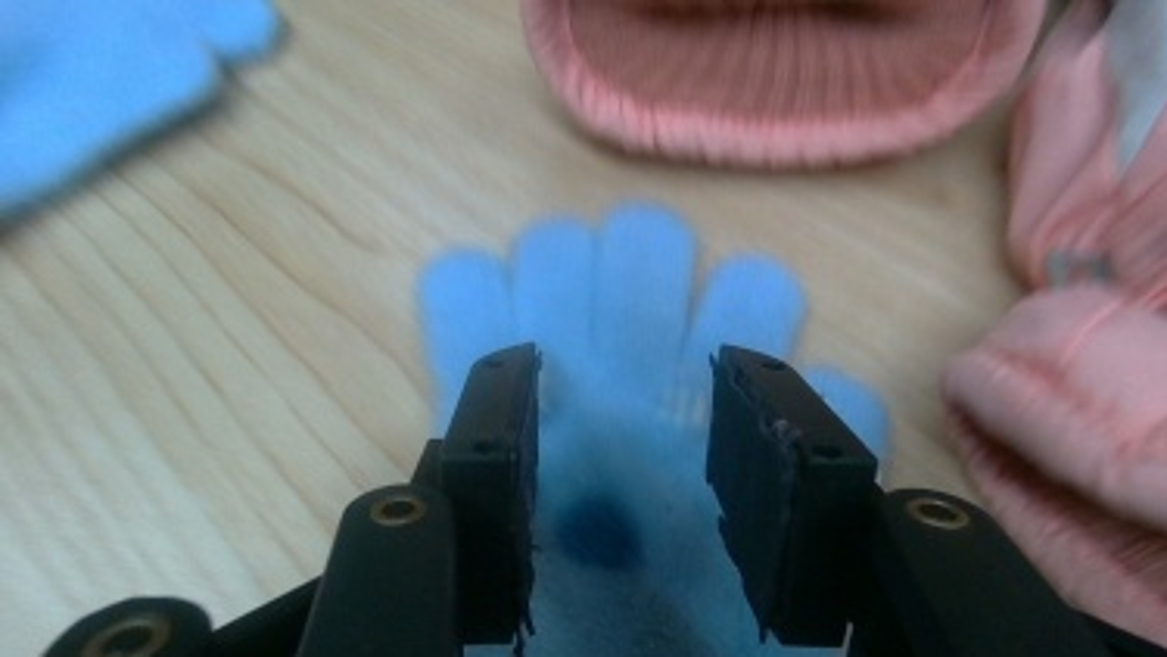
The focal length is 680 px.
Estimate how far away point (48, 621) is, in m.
0.113
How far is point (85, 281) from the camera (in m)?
0.144
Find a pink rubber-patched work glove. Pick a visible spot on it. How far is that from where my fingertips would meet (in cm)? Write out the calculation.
Where the fingertips would meet: pixel (612, 412), depth ≈ 11.2 cm
Pink rubber-patched work glove: pixel (723, 82), depth ≈ 14.1 cm
Forward = object depth − fingertip depth = 14.1 − 11.2 = 2.9 cm
Right of the fingertips ≈ 2.6 cm
Down from the fingertips ≈ -6.7 cm
Total distance = √(forward² + right² + down²) = √(2.9² + 2.6² + (-6.7)²) = 7.7 cm
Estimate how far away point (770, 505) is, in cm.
7.4
